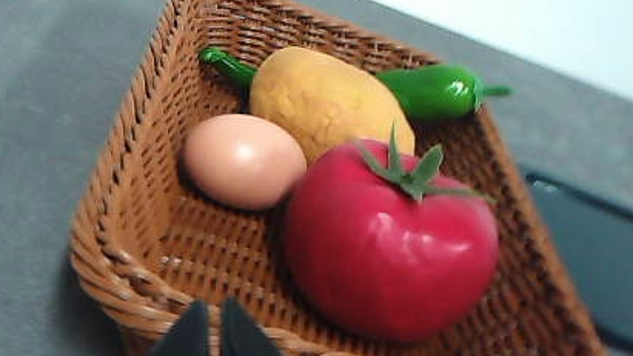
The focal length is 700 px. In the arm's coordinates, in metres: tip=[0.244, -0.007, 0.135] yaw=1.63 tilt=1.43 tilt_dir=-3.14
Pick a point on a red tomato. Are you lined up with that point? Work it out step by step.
Red tomato: at (391, 244)
Going straight down, the gripper lands: below the image
Gap right in the image ≈ 0.083 m
Gap up in the image ≈ 0.113 m
Image right, in the arm's axes = (cos(yaw), sin(yaw)) = (cos(1.63), sin(1.63)) = (-0.059, 0.998)
Image up, in the arm's axes = (-sin(yaw), cos(yaw)) = (-0.998, -0.059)
Move = gap right * image right + gap up * image up = 0.083 * (-0.059, 0.998) + 0.113 * (-0.998, -0.059) = (-0.118, 0.076) m
Target = tip + move = (0.244, -0.007) + (-0.118, 0.076) = (0.126, 0.069) m
Length of the move = sqrt((-0.118)^2 + 0.076^2) = 0.140 m
Lined up (within 0.02 m)? 0.140 >= 0.02, so no
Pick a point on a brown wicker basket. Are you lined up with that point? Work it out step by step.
Brown wicker basket: at (156, 134)
Going straight down, the gripper lands: below the image
Gap right in the image ≈ -0.006 m
Gap up in the image ≈ 0.166 m
Image right, in the arm's axes = (cos(yaw), sin(yaw)) = (cos(1.63), sin(1.63)) = (-0.059, 0.998)
Image up, in the arm's axes = (-sin(yaw), cos(yaw)) = (-0.998, -0.059)
Move = gap right * image right + gap up * image up = -0.006 * (-0.059, 0.998) + 0.166 * (-0.998, -0.059) = (-0.165, -0.016) m
Target = tip + move = (0.244, -0.007) + (-0.165, -0.016) = (0.079, -0.023) m
Length of the move = sqrt((-0.165)^2 + (-0.016)^2) = 0.166 m
Lined up (within 0.02 m)? 0.166 >= 0.02, so no
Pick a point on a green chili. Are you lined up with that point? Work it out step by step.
Green chili: at (432, 91)
Going straight down, the gripper lands: below the image
Gap right in the image ≈ 0.144 m
Gap up in the image ≈ 0.275 m
Image right, in the arm's axes = (cos(yaw), sin(yaw)) = (cos(1.63), sin(1.63)) = (-0.059, 0.998)
Image up, in the arm's axes = (-sin(yaw), cos(yaw)) = (-0.998, -0.059)
Move = gap right * image right + gap up * image up = 0.144 * (-0.059, 0.998) + 0.275 * (-0.998, -0.059) = (-0.283, 0.127) m
Target = tip + move = (0.244, -0.007) + (-0.283, 0.127) = (-0.039, 0.120) m
Length of the move = sqrt((-0.283)^2 + 0.127^2) = 0.310 m
Lined up (within 0.02 m)? 0.310 >= 0.02, so no
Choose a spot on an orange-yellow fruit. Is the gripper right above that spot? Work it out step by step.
Orange-yellow fruit: at (330, 100)
Going straight down, the gripper lands: below the image
Gap right in the image ≈ 0.074 m
Gap up in the image ≈ 0.223 m
Image right, in the arm's axes = (cos(yaw), sin(yaw)) = (cos(1.63), sin(1.63)) = (-0.059, 0.998)
Image up, in the arm's axes = (-sin(yaw), cos(yaw)) = (-0.998, -0.059)
Move = gap right * image right + gap up * image up = 0.074 * (-0.059, 0.998) + 0.223 * (-0.998, -0.059) = (-0.227, 0.061) m
Target = tip + move = (0.244, -0.007) + (-0.227, 0.061) = (0.017, 0.054) m
Length of the move = sqrt((-0.227)^2 + 0.061^2) = 0.235 m
Lined up (within 0.02 m)? 0.235 >= 0.02, so no
